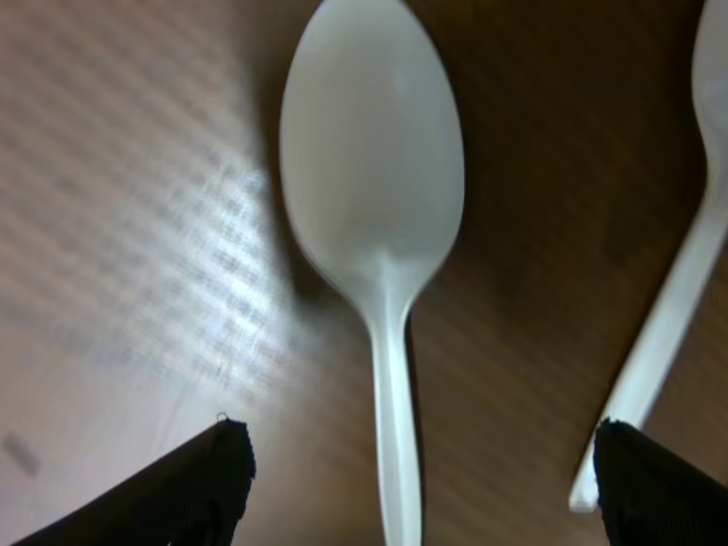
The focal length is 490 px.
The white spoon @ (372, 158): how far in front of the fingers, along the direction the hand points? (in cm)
about 3.3 cm

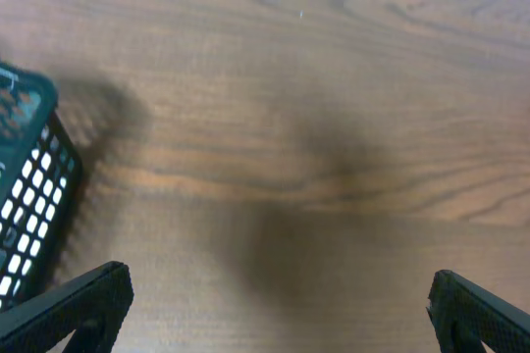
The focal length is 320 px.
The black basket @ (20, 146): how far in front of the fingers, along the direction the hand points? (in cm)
about 8.9 cm

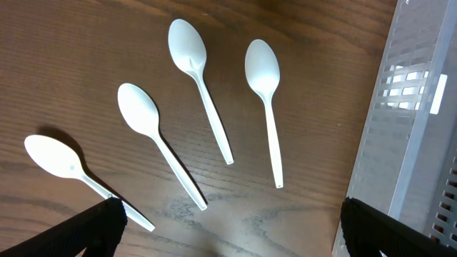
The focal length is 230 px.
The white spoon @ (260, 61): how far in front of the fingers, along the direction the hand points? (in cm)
about 18.8 cm

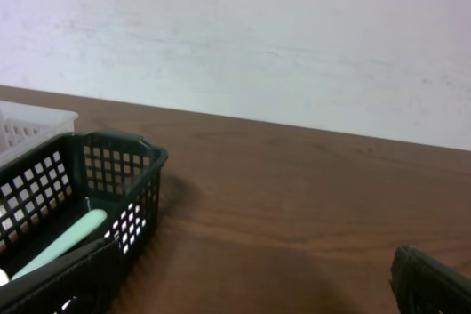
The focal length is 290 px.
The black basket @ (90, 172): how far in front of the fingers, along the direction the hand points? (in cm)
about 23.0 cm

